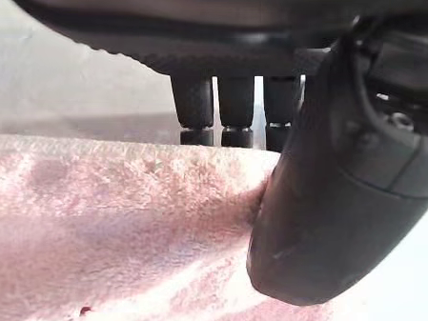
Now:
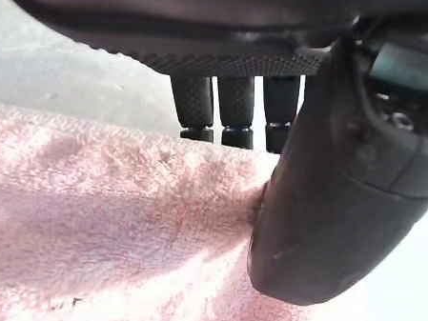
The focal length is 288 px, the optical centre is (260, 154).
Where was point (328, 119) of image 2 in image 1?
on the gripper
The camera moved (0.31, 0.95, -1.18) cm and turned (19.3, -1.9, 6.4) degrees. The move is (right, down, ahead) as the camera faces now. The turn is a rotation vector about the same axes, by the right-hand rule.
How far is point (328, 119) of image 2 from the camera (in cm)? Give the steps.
Match in image 1: it moves with the camera, so can't triangulate
Estimated depth ≈ 11.9 cm
